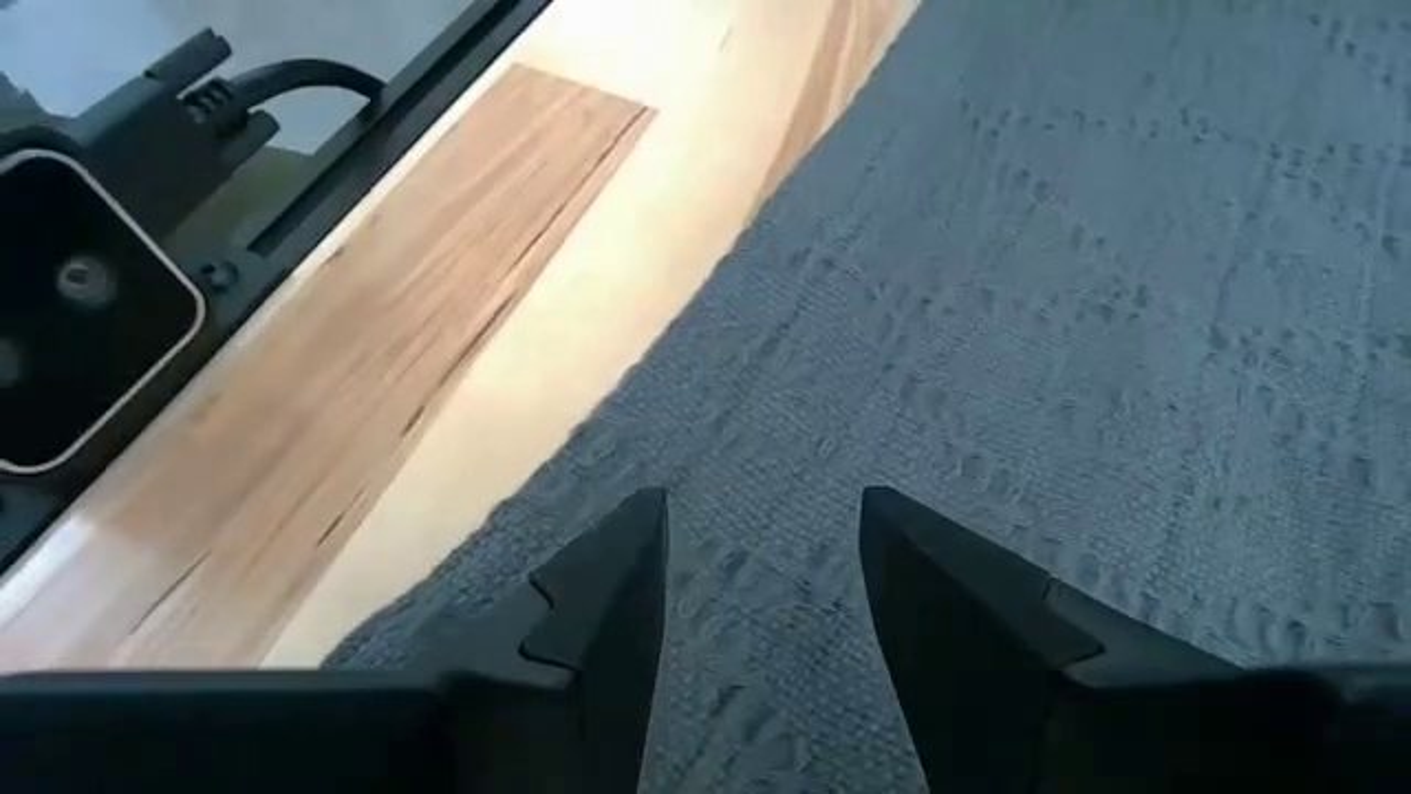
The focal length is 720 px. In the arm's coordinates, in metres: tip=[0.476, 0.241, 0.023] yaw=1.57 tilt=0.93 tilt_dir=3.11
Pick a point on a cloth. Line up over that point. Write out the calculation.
Cloth: at (1059, 331)
Going straight down, the gripper lands at: (757, 579)
Gap right in the picture ~ 0.071 m
Gap up in the picture ~ 0.058 m
Picture right, in the arm's axes = (cos(yaw), sin(yaw)) = (cos(1.57), sin(1.57)) = (0.001, 1.000)
Picture up, in the arm's axes = (-sin(yaw), cos(yaw)) = (-1.000, 0.001)
Move = gap right * picture right + gap up * picture up = 0.071 * (0.001, 1.000) + 0.058 * (-1.000, 0.001) = (-0.058, 0.071) m
Goal = tip + move = (0.476, 0.241) + (-0.058, 0.071) = (0.418, 0.312) m
Length of the move = sqrt((-0.058)**2 + 0.071**2) = 0.092 m
Lined up already (within 0.02 m)? 0.092 >= 0.02, so no
